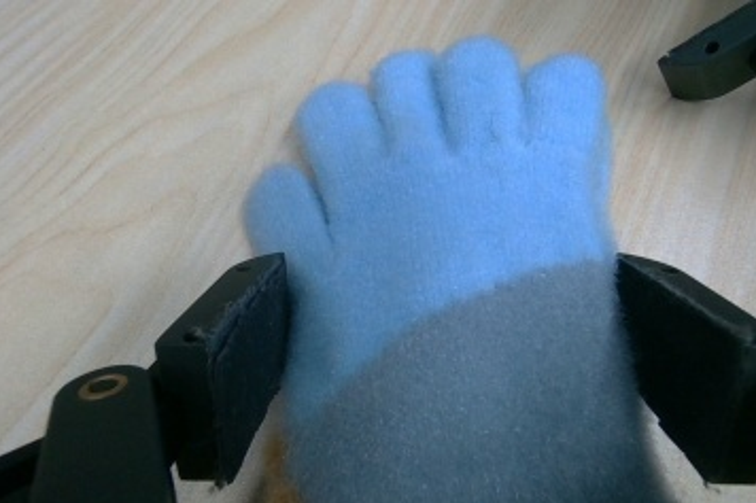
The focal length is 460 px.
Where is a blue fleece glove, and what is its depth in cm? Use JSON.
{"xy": [453, 202], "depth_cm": 9.1}
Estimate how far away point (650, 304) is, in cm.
8.0
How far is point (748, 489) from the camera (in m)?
0.087
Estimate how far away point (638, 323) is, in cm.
8.3
